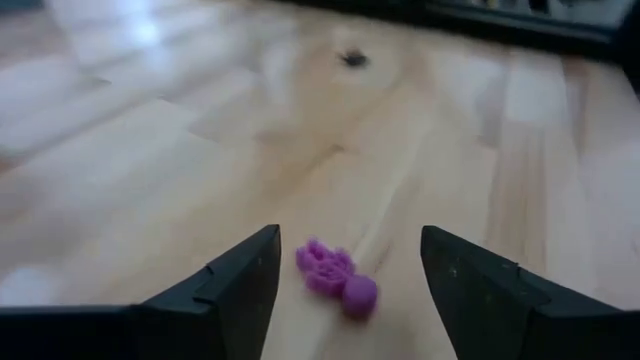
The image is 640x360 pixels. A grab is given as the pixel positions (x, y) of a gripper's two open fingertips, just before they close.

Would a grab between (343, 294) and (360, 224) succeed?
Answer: No

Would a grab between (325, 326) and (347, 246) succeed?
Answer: Yes

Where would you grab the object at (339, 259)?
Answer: [[301, 320], [359, 246]]

